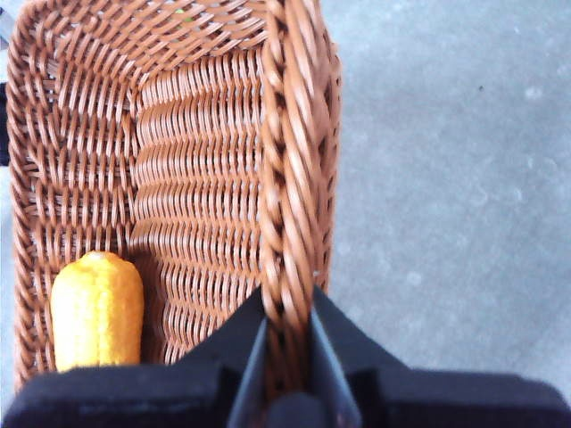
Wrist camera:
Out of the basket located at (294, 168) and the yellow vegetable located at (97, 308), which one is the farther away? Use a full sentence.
Measured from the camera, the farther of the basket located at (294, 168) and the yellow vegetable located at (97, 308) is the yellow vegetable.
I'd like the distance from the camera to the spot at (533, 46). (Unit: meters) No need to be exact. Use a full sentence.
The distance from the camera to the spot at (533, 46) comes out to 0.34 m.
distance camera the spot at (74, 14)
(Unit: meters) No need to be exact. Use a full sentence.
The camera sees the spot at (74, 14) at a depth of 0.22 m.
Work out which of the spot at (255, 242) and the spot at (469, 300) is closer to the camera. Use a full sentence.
The nearer to the camera, of the spot at (255, 242) and the spot at (469, 300), is the spot at (255, 242).
